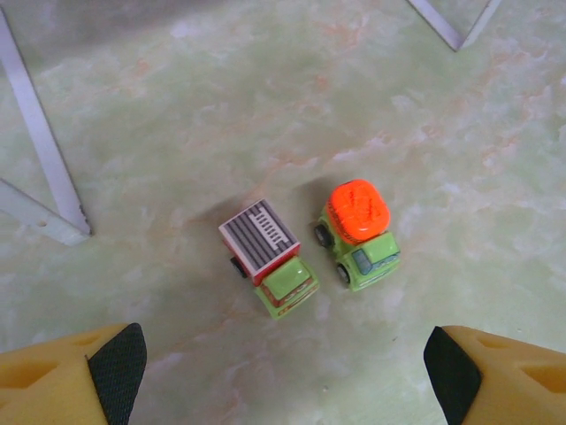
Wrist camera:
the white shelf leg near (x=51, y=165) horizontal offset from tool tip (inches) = left 5.5
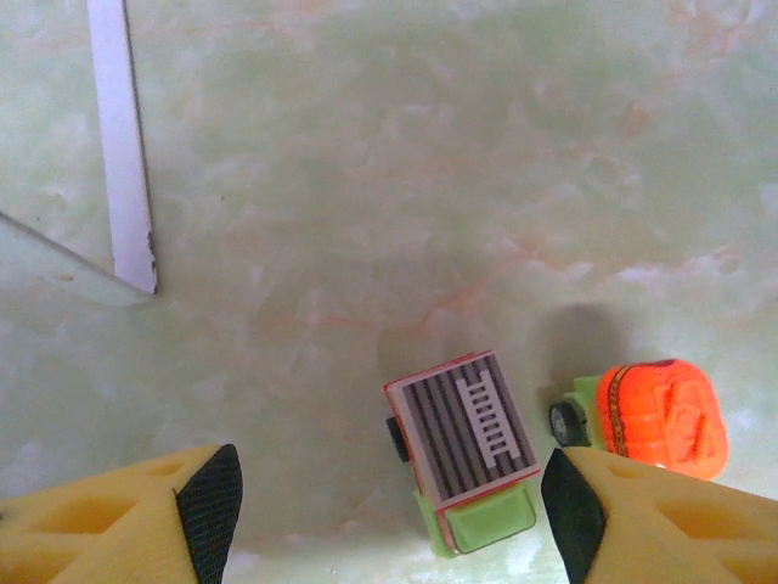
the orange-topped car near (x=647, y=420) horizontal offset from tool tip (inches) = right 2.3
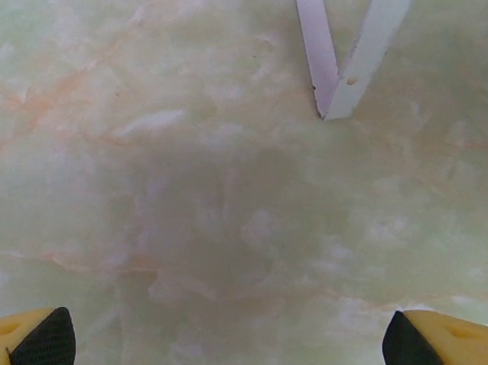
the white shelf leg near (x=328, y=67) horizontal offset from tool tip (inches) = right 1.6
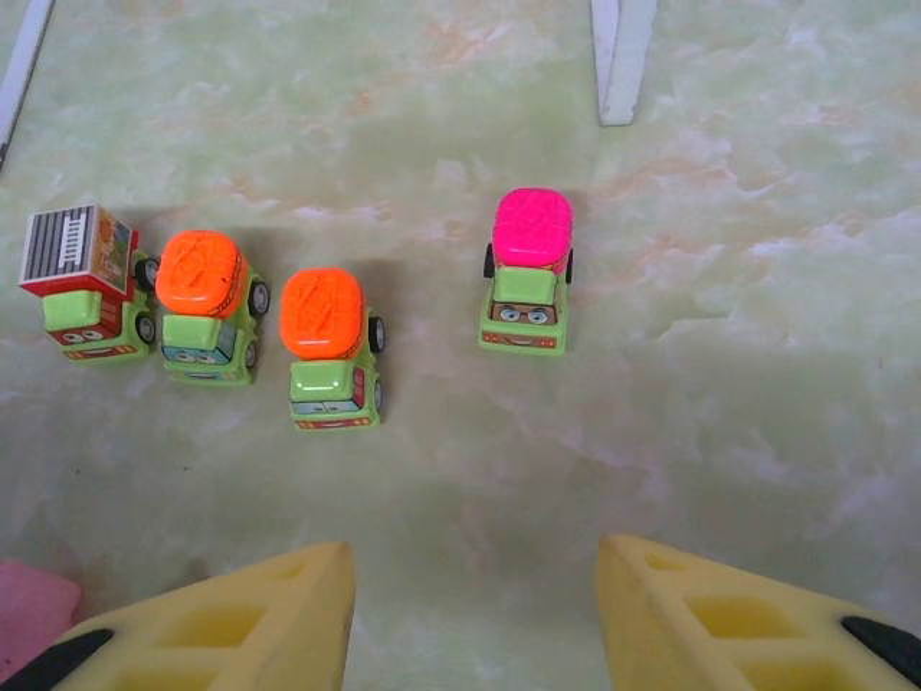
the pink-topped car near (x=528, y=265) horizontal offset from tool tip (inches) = right 0.7
